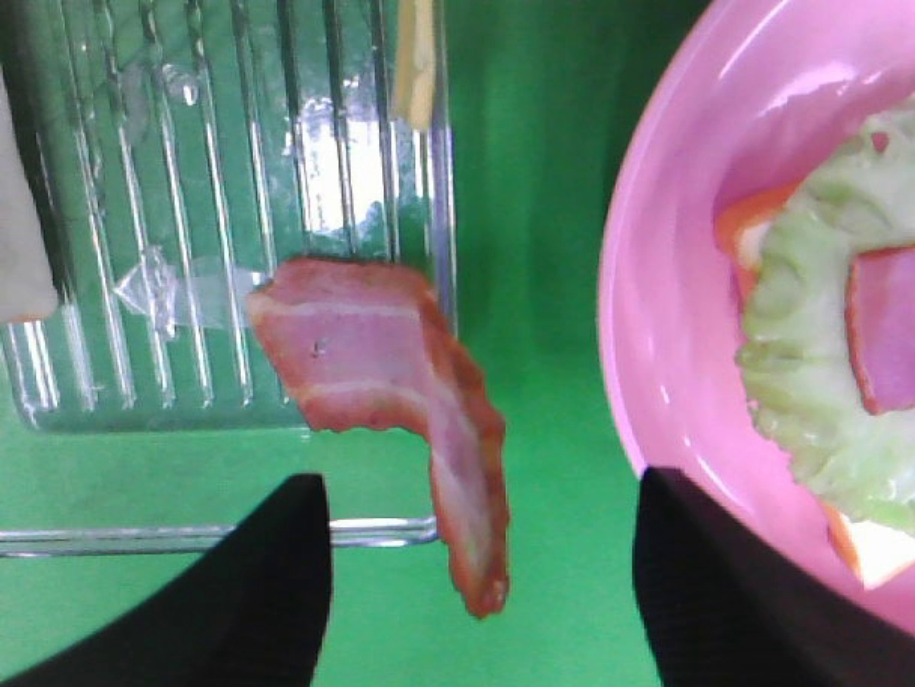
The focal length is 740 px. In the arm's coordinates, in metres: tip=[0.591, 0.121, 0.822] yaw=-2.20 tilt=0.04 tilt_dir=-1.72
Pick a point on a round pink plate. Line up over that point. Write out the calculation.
Round pink plate: at (771, 82)
Where the gripper would land: (477, 519)
Error right in the image: about 0.072 m
Error up in the image: about 0.067 m
Image right, in the arm's axes = (cos(yaw), sin(yaw)) = (cos(-2.20), sin(-2.20)) = (-0.589, -0.808)
Image up, in the arm's axes = (-sin(yaw), cos(yaw)) = (0.808, -0.589)
Move = error right * image right + error up * image up = 0.072 * (-0.589, -0.808) + 0.067 * (0.808, -0.589) = (0.012, -0.098) m
Goal = tip + move = (0.591, 0.121) + (0.012, -0.098) = (0.603, 0.023) m
Length of the move = sqrt(0.012^2 + (-0.098)^2) = 0.099 m
Lined up before the move (within 0.02 m)? 0.099 >= 0.02, so no
